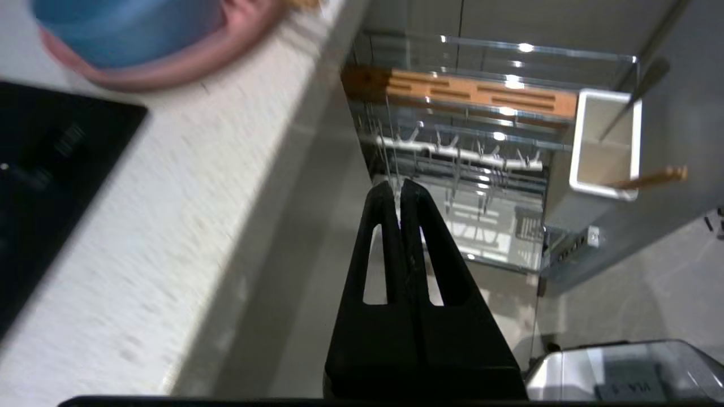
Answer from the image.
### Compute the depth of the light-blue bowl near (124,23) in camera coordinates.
21.4 cm

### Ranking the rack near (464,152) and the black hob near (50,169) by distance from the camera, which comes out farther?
The rack

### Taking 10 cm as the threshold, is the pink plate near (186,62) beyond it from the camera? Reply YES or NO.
YES

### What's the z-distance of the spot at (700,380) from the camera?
62.6 cm

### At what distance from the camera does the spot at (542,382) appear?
67.1 cm

